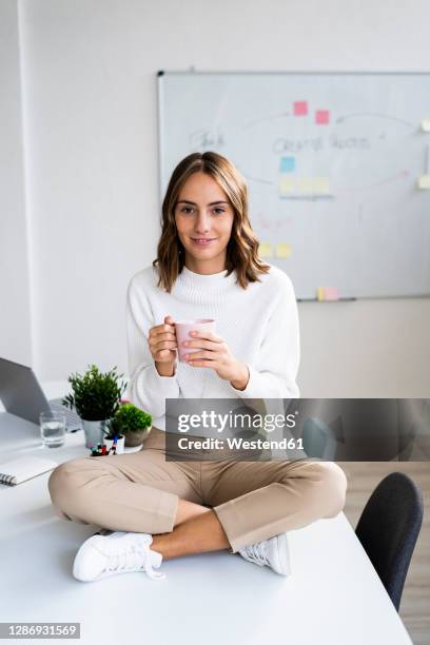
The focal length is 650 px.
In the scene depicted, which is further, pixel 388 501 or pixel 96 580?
pixel 388 501

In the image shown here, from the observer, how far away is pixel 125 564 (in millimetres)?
1146

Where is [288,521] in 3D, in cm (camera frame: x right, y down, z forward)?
(14, 38, 125)

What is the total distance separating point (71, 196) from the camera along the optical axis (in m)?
3.29

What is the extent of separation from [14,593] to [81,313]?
7.92 feet

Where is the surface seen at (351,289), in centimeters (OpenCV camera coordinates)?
(72, -18, 345)

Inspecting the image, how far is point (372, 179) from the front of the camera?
3.35m

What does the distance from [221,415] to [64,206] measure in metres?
2.01

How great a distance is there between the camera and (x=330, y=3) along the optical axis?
319 cm

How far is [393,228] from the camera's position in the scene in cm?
340

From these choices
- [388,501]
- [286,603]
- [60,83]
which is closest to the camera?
[286,603]

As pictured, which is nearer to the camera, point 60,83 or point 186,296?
point 186,296

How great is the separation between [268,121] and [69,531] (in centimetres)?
251

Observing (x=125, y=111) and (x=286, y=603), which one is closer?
(x=286, y=603)

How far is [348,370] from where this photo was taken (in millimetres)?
3516

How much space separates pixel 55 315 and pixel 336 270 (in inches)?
58.5

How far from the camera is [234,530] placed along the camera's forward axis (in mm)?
1216

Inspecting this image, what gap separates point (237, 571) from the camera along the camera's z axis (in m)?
1.14

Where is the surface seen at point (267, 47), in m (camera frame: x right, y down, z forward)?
(0.26, -1.35, 3.21)

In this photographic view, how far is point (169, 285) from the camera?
1733mm

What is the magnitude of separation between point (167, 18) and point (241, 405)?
2.29 meters

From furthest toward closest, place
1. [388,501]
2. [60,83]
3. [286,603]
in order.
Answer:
[60,83] > [388,501] > [286,603]

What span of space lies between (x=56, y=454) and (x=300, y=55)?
245 centimetres
